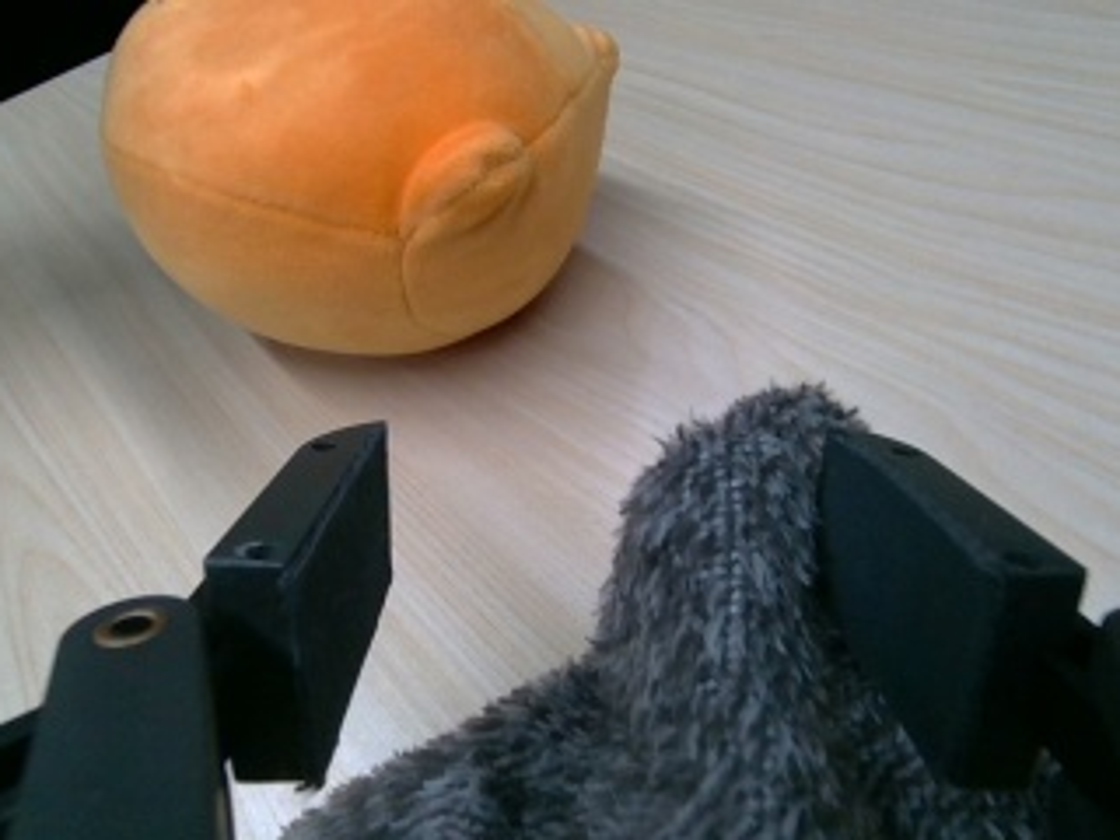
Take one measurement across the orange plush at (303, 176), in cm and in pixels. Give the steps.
Actual size ≈ 12.5 cm
Endpoints: (110, 176), (593, 176)
Size in the image = 593 − 110 = 483 px
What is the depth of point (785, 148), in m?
0.279
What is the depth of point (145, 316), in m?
0.286
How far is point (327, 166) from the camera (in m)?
0.169
